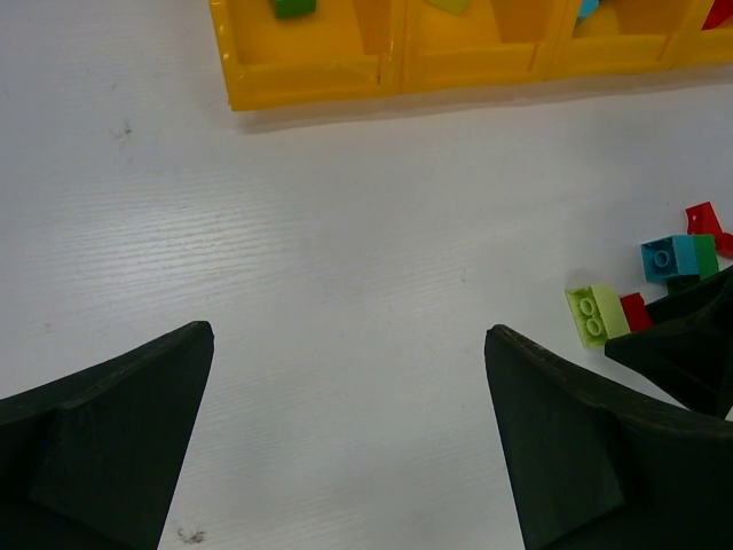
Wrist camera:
Prompt: How far is it from the spot at pixel (235, 516) over to the spot at pixel (499, 238) in mm? Tell me briefly.
Response: Somewhere around 271 mm.

Prompt: Now find how far the spot at pixel (60, 249) is from the spot at pixel (166, 197). Use mm. Tell me briefly.
Response: Roughly 75 mm in a straight line.

Prompt: I want the one farther from the camera, the spot at pixel (235, 516) or the spot at pixel (60, 521). Tell me briefly.
Response: The spot at pixel (235, 516) is farther.

Prompt: For this image, determine the depth of the spot at pixel (499, 238). Use mm. Tell me briefly.
Response: It's about 348 mm away.

Prompt: quick q: the spot at pixel (527, 188) under 220 mm from the cam? True or false?
Response: False

